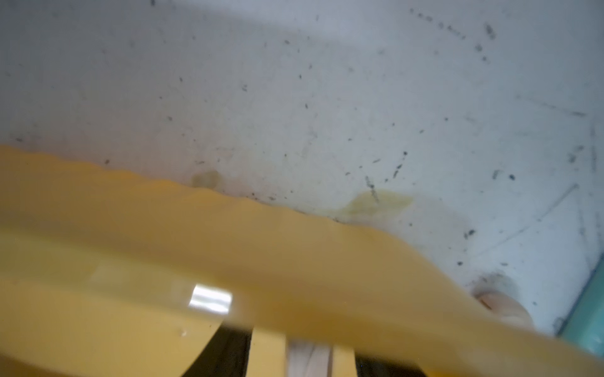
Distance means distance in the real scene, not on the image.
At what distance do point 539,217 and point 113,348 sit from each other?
20.7 cm

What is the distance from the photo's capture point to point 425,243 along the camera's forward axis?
0.306 feet

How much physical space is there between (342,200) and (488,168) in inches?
2.35

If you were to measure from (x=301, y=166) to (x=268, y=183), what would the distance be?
1.6 cm

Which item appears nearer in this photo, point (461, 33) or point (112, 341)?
point (461, 33)

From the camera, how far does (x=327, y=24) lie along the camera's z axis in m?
0.08

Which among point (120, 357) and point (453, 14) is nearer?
point (453, 14)

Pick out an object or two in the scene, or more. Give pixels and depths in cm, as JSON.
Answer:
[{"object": "pale handle", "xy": [309, 358], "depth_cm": 10.4}]

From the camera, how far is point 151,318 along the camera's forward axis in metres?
0.10

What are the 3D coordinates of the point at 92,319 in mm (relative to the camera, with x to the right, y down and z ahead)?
(-101, 62, 104)

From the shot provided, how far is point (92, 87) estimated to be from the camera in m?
0.08

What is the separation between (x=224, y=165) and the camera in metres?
0.09

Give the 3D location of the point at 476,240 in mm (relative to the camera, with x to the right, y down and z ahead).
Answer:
(78, 23, 92)

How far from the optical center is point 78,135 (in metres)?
0.09

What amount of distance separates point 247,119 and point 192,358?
113mm

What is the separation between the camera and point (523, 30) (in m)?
0.08

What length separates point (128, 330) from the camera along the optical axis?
0.342 feet
